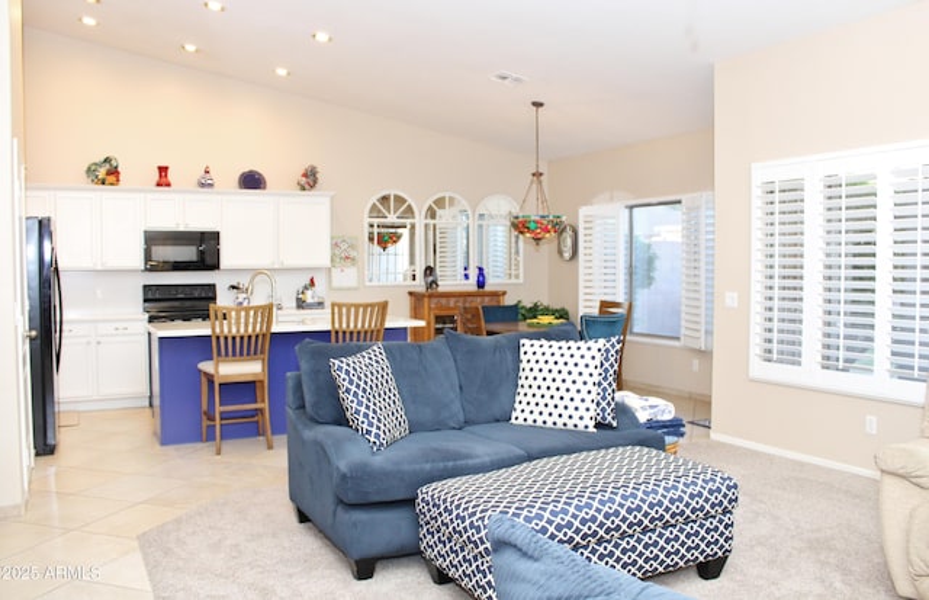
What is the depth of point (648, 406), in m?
4.53
